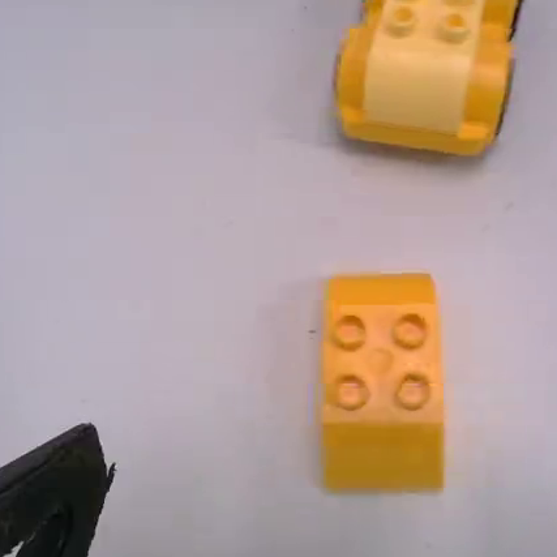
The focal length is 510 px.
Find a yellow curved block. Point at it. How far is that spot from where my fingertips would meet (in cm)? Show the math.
Where the fingertips would meet: at (353, 448), depth: about 9.5 cm
Yellow curved block: at (424, 68), depth: about 15.5 cm
Forward = object depth - fingertip depth = 15.5 - 9.5 = 6.0 cm
Right of the fingertips: about 2.2 cm
Down from the fingertips: about -9.4 cm
Total distance = sqrt(forward^2 + right^2 + down^2) = sqrt(6.0^2 + 2.2^2 + (-9.4)^2) = 11.4 cm
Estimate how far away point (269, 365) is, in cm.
15.9
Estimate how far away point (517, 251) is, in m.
0.169
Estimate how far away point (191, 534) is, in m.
0.141
